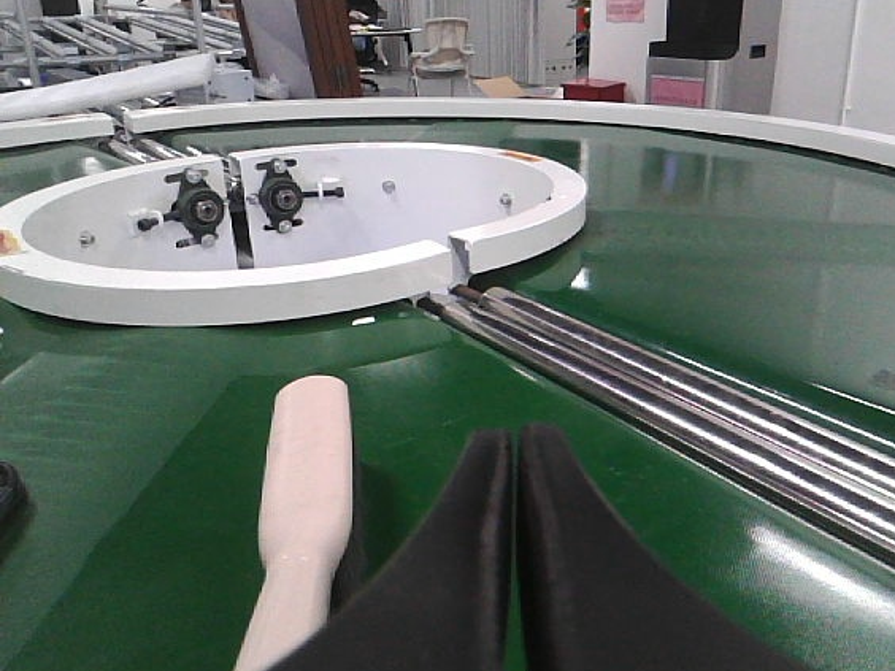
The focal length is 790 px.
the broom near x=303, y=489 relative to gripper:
82 mm to the left, 121 mm down, 170 mm forward
